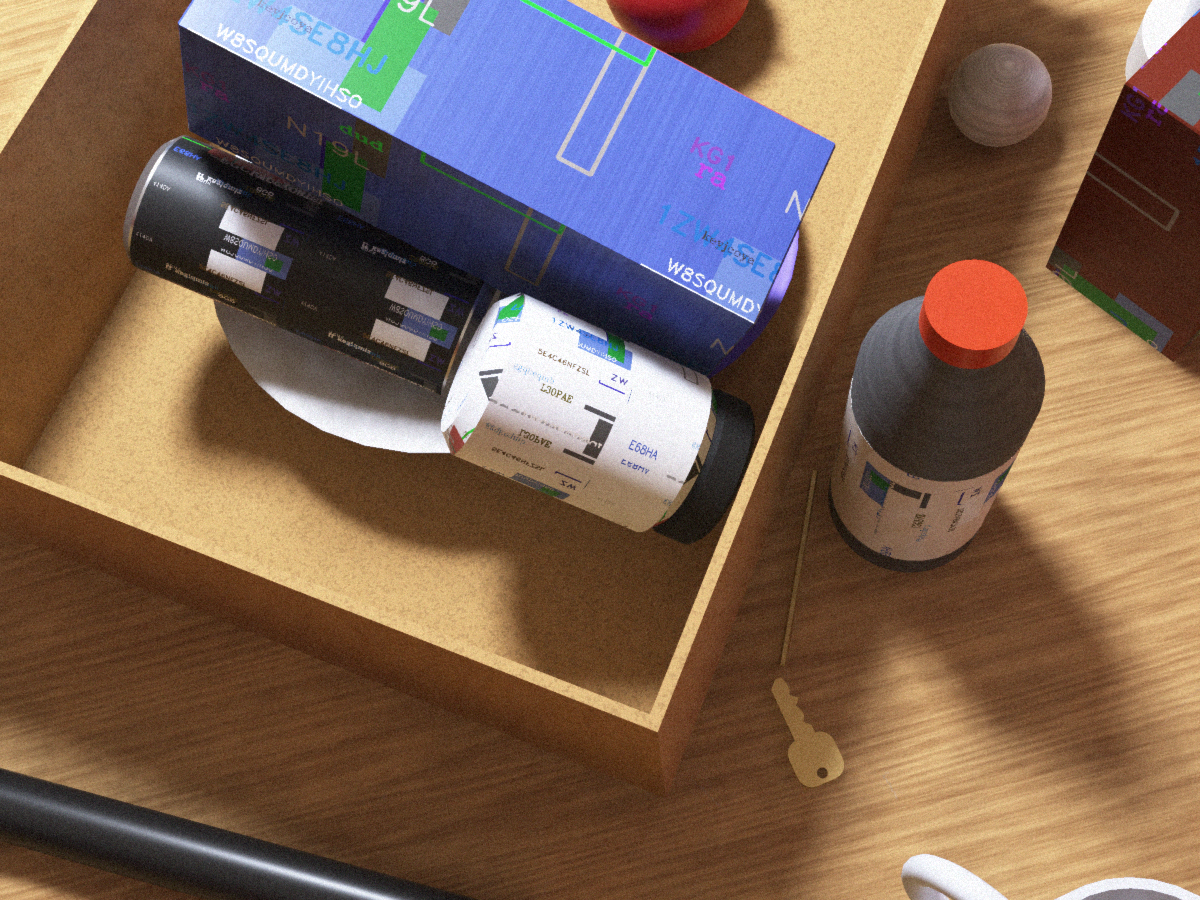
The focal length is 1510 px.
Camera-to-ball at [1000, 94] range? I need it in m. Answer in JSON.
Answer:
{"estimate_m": 0.621}
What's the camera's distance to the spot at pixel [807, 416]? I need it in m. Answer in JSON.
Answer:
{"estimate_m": 0.585}
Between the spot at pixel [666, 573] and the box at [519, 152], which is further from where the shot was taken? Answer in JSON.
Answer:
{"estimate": "spot at pixel [666, 573]"}
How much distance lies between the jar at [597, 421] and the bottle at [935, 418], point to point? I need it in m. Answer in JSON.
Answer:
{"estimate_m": 0.110}
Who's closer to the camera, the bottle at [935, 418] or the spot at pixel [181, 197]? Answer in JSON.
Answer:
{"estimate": "bottle at [935, 418]"}
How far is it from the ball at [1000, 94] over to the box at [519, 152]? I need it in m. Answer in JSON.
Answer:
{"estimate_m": 0.236}
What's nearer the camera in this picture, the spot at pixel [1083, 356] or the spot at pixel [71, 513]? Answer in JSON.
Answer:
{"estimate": "spot at pixel [71, 513]"}
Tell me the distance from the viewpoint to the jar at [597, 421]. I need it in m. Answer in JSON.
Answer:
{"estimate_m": 0.501}
